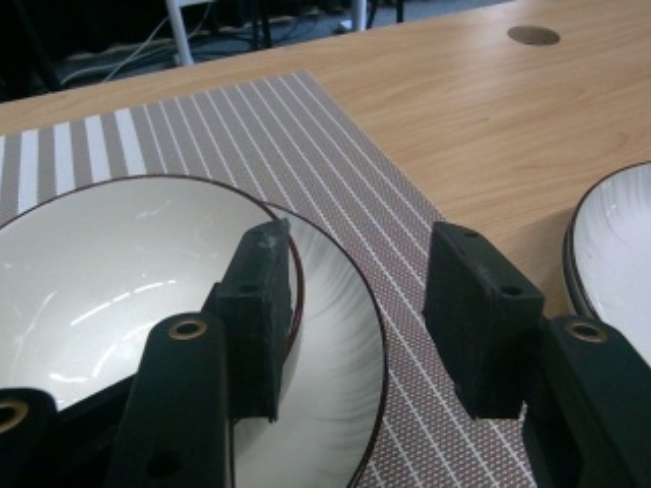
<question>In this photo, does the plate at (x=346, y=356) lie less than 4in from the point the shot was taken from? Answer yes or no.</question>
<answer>no</answer>
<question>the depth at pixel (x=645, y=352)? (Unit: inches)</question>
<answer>Pixel (x=645, y=352) sits about 7.2in away.</answer>
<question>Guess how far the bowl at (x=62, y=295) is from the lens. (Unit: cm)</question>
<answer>Maybe 16.2cm.</answer>
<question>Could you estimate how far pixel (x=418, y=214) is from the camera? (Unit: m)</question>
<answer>Depth: 0.260m.</answer>
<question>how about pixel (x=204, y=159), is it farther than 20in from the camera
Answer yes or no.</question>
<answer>no</answer>
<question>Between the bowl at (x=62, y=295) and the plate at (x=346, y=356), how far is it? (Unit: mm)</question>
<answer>The distance is about 111mm.</answer>
